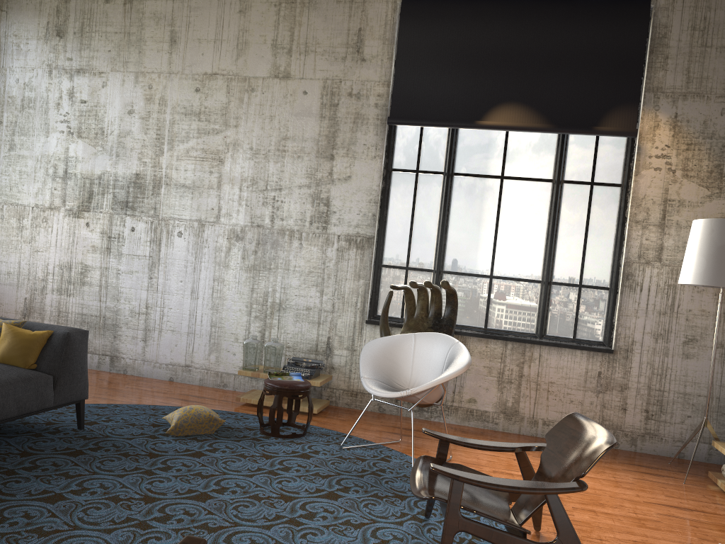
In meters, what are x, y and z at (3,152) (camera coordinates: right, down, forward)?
(-4.38, -1.70, 7.67)

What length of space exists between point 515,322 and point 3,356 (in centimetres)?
462

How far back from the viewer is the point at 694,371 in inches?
238

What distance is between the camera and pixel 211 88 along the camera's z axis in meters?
7.07

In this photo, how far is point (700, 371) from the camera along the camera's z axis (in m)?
6.05

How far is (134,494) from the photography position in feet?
12.6

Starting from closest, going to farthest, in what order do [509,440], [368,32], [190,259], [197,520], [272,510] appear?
[197,520] → [272,510] → [509,440] → [368,32] → [190,259]

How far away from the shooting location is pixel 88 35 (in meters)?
7.39

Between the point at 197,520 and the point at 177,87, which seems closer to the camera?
the point at 197,520

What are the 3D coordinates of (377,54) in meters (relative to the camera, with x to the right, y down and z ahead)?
(0.15, -2.53, 6.66)

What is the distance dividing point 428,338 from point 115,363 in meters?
4.01

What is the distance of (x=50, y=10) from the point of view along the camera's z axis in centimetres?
750

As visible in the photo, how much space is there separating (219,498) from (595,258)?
4.35 metres

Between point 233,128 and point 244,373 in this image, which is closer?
point 244,373

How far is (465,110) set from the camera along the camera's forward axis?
21.2 ft

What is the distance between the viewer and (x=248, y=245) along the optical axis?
7012 mm

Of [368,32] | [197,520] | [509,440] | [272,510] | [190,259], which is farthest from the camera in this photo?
[190,259]

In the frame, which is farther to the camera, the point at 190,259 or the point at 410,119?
the point at 190,259

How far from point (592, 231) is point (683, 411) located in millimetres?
1953

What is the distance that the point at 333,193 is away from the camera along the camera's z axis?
6.79m

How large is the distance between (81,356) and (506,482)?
3413mm

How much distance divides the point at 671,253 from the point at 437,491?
3.98 m

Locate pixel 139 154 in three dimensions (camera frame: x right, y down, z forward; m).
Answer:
(-2.58, -1.60, 7.28)
